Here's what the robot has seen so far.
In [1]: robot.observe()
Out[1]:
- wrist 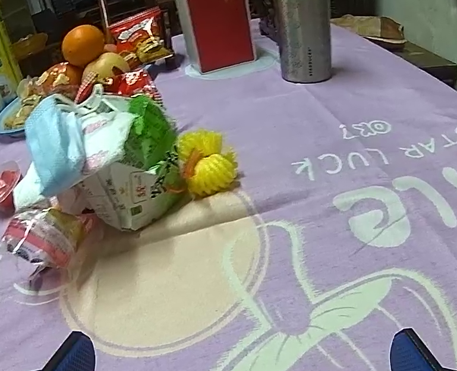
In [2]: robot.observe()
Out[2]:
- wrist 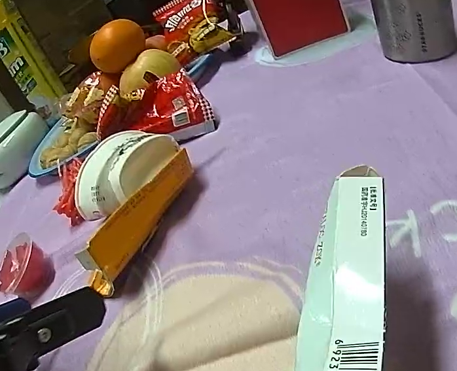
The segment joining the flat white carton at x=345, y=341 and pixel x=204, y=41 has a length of 19 inches.
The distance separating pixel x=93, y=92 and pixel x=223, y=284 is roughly 14 inches.
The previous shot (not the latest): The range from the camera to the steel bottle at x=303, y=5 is 16 inches.
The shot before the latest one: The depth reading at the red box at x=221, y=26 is 21 inches.
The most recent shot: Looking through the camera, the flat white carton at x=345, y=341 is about 4 inches away.
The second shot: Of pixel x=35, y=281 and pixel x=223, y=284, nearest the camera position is pixel x=223, y=284.
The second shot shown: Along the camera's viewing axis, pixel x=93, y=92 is 19 inches out.
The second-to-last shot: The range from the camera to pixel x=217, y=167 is 11 inches.
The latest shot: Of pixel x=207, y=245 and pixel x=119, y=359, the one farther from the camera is pixel x=207, y=245.
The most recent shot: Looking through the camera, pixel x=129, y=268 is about 11 inches away.
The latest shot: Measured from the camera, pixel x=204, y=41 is 20 inches away.
